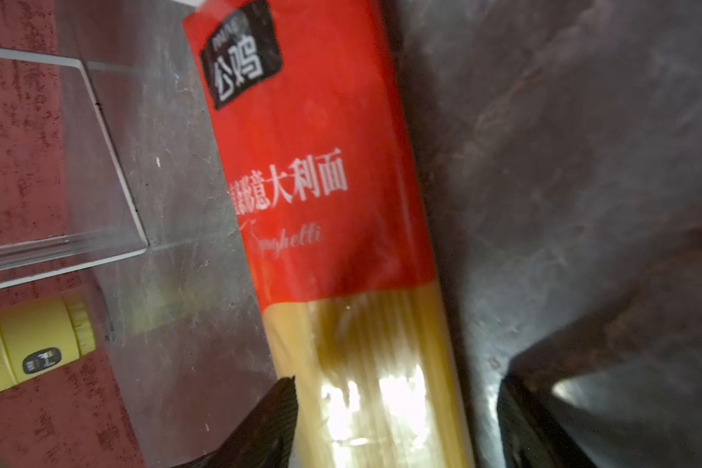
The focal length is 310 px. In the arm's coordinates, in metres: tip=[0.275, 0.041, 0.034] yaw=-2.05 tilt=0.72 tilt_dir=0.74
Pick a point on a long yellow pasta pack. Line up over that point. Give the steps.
Long yellow pasta pack: pixel (286, 37)
Going straight down, the gripper lands at: (389, 397)
Offset right in the picture ≈ -0.036 m
Offset up in the picture ≈ 0.099 m
Picture right, in the arm's axes = (cos(yaw), sin(yaw)) = (cos(-2.05), sin(-2.05)) = (-0.461, -0.887)
Picture up, in the arm's axes = (-sin(yaw), cos(yaw)) = (0.887, -0.461)
Move = offset right × picture right + offset up × picture up = -0.036 × (-0.461, -0.887) + 0.099 × (0.887, -0.461) = (0.104, -0.014) m
New position = tip + move = (0.275, 0.041) + (0.104, -0.014) = (0.379, 0.027) m
Distance to move = √(0.104² + (-0.014)²) = 0.105 m
Lined up before moving (within 0.02 m)? 0.105 ≥ 0.02, so no
